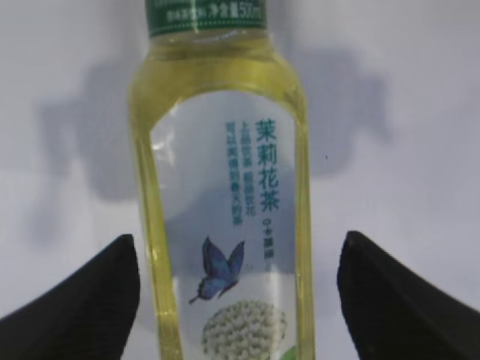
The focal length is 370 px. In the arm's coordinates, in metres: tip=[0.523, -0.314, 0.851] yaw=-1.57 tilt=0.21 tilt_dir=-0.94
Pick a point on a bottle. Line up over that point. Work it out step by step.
Bottle: pixel (224, 187)
Going straight down, the gripper lands at: (238, 243)
Error right in the picture ≈ -0.005 m
Error up in the picture ≈ 0.022 m
Picture right, in the arm's axes = (cos(yaw), sin(yaw)) = (cos(-1.57), sin(-1.57)) = (0.001, -1.000)
Picture up, in the arm's axes = (-sin(yaw), cos(yaw)) = (1.000, 0.001)
Move = error right × picture right + error up × picture up = -0.005 × (0.001, -1.000) + 0.022 × (1.000, 0.001) = (0.022, 0.005) m
New position = tip + move = (0.523, -0.314) + (0.022, 0.005) = (0.545, -0.309) m
Distance to move = √(0.022² + 0.005²) = 0.023 m
Already lined up (within 0.02 m)? 0.023 ≥ 0.02, so no
